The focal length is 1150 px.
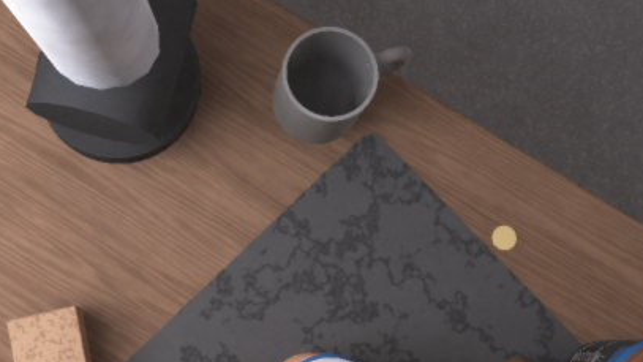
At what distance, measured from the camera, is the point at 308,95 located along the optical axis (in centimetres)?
88.7

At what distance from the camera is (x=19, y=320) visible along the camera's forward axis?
2.605ft

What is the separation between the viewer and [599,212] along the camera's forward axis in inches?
35.64

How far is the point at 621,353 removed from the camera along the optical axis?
0.781 meters

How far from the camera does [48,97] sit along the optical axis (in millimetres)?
733

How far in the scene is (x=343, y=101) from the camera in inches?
35.04

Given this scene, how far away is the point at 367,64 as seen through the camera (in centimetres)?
81.9

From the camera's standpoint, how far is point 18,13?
23.56 inches

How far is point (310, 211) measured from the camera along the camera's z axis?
877 millimetres
